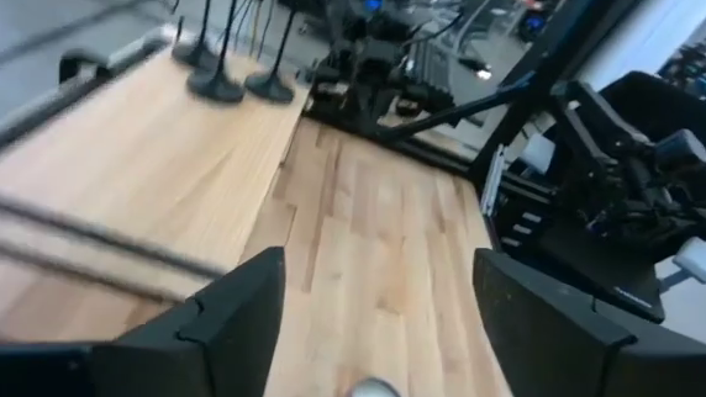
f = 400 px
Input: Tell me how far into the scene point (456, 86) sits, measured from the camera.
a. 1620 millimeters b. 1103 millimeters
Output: b
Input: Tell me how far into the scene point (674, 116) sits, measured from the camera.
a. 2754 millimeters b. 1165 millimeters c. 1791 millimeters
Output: b
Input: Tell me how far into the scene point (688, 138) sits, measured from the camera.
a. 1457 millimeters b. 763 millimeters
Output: b
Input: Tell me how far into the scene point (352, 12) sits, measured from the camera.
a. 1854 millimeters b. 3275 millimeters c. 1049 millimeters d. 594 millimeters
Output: d
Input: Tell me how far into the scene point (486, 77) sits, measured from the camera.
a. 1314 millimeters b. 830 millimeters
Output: a
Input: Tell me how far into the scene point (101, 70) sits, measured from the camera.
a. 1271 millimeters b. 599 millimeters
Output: b
